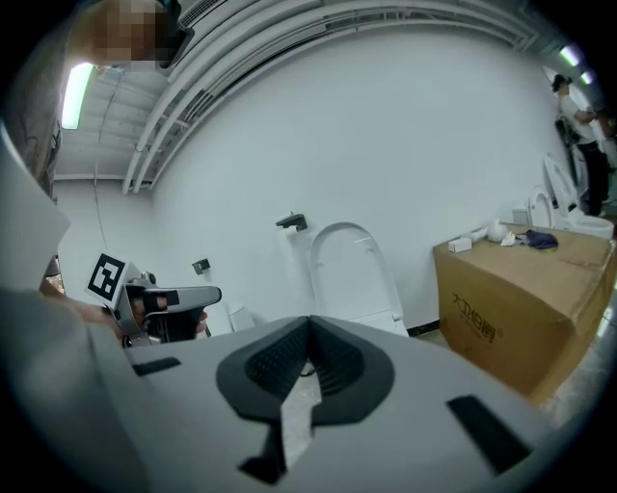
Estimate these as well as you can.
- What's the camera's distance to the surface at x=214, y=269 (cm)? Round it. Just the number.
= 132
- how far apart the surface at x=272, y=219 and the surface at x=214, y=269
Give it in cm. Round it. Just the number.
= 87
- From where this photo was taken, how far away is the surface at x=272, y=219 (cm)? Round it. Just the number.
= 103
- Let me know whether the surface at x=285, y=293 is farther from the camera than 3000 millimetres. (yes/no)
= No
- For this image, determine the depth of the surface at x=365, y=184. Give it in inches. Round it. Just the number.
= 32
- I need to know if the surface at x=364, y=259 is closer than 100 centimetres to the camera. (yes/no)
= Yes
